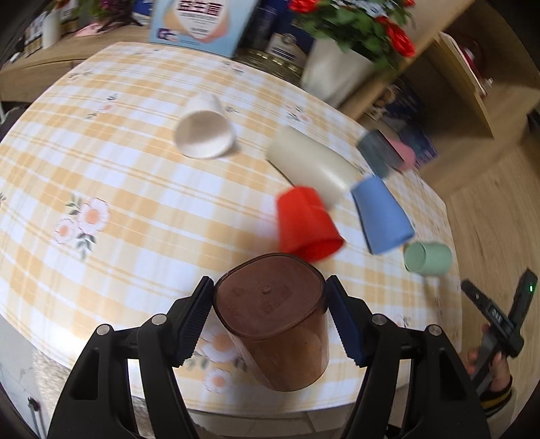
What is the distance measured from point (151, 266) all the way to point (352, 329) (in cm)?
16.5

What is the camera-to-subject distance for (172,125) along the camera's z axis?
231mm

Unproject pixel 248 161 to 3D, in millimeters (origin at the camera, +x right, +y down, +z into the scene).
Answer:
(-25, -79, 256)

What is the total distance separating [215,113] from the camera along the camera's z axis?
0.615ft

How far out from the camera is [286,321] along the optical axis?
0.090 metres

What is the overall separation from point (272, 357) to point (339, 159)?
21.2cm

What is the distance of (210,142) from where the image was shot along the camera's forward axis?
0.224 meters

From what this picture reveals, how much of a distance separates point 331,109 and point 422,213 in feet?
1.190

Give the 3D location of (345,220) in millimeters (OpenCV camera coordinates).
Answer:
(111, -6, 287)

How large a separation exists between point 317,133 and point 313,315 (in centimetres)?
34.7

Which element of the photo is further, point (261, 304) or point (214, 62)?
point (214, 62)

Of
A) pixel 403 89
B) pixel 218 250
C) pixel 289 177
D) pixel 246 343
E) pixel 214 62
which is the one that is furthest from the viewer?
pixel 403 89

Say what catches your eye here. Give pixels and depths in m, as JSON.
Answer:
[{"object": "brown cup", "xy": [275, 324], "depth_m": 0.090}, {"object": "table", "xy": [135, 175], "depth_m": 0.185}]

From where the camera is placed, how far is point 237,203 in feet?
0.737

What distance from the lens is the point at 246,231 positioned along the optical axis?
0.216m

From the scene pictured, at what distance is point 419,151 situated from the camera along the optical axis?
596 mm

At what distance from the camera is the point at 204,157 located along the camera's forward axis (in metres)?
0.229

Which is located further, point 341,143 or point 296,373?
point 341,143
